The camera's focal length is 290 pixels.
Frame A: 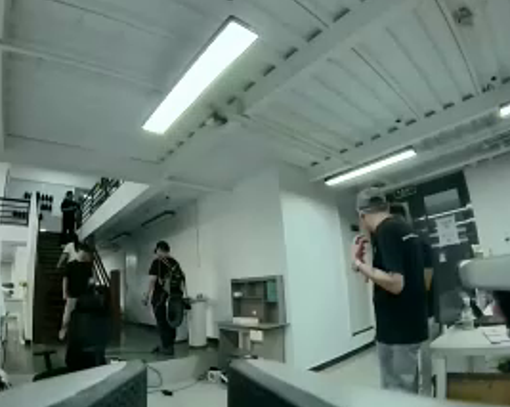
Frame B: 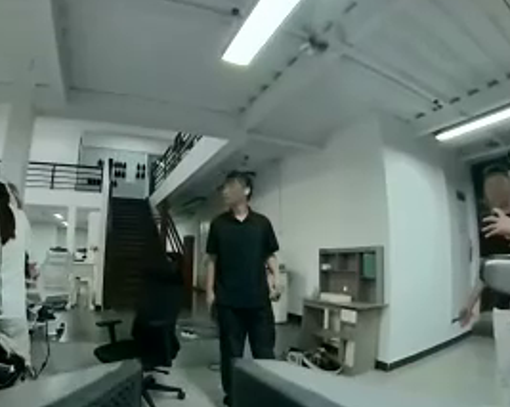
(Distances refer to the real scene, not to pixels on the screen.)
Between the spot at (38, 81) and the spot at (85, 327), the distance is 2.9 meters.
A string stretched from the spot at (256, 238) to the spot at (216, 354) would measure 1.7 meters.
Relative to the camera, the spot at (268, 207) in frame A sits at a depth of 4.0 meters.
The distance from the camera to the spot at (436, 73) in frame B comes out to 2.7 meters.
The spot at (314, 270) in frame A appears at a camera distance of 4.0 meters.
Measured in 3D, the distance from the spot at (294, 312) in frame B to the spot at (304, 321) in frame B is 0.7 meters.
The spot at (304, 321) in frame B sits 3.5 meters from the camera.
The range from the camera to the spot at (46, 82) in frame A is 2.0 meters.
